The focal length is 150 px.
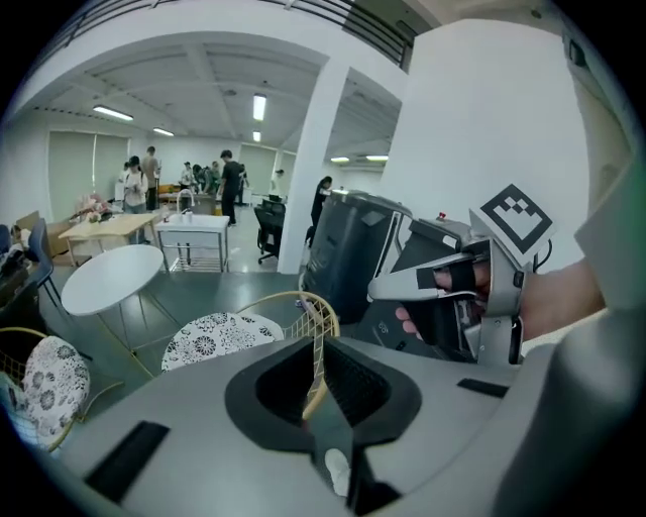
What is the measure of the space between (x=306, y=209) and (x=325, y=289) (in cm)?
84.9

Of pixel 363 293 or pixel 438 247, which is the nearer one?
pixel 438 247

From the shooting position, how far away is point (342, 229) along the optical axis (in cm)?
96.3

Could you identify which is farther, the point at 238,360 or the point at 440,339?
the point at 440,339

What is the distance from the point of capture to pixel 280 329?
56.7 cm

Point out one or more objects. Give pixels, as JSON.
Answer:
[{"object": "round white table", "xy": [110, 278]}]

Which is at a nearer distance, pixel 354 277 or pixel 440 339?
pixel 440 339

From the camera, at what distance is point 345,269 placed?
3.339 feet

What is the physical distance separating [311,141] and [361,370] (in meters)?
1.632

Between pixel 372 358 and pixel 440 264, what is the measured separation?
0.326 feet

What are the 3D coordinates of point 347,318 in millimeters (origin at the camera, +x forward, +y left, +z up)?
(1261, -214, -514)

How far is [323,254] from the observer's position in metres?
1.157

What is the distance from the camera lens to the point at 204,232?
4.106 ft

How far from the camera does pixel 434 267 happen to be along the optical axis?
116 millimetres

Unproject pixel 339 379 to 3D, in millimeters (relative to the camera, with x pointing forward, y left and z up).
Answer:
(84, -11, -78)

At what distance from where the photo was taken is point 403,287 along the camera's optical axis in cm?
13.3

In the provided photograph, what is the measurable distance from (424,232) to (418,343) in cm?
42.1

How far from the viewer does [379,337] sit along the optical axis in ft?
2.218
